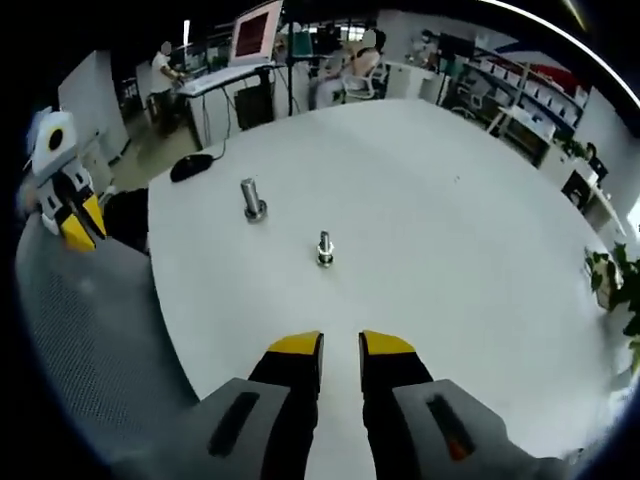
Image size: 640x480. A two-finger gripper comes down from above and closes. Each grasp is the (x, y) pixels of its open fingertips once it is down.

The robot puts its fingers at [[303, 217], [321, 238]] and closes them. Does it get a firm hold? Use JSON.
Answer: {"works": false, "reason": "misses"}

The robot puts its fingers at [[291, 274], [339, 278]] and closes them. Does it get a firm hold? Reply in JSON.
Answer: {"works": false, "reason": "misses"}

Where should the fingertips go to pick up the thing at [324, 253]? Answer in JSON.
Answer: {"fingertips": [[306, 258], [342, 243]]}

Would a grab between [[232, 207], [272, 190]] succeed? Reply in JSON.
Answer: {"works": true}

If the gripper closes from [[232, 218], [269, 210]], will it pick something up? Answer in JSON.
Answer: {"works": false, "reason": "misses"}

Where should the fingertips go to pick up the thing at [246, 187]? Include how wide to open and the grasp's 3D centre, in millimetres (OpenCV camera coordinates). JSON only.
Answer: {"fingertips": [[233, 205], [271, 192]], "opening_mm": 57, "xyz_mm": [-117, -57, 279]}

